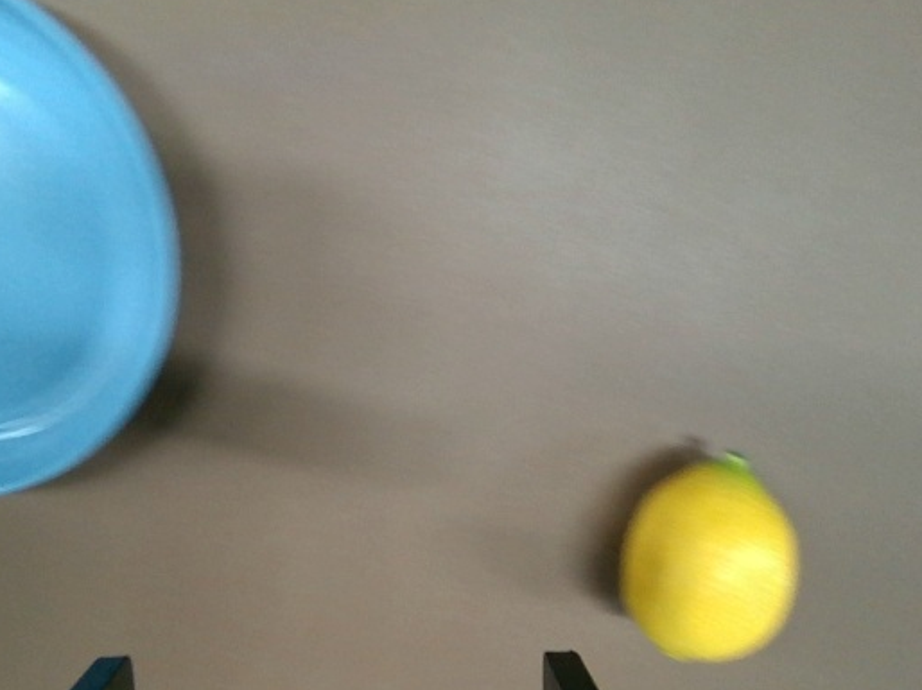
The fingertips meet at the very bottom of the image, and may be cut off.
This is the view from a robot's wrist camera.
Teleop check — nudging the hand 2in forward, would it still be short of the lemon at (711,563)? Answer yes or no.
Yes.
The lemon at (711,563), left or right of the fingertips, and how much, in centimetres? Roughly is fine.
14cm to the right.
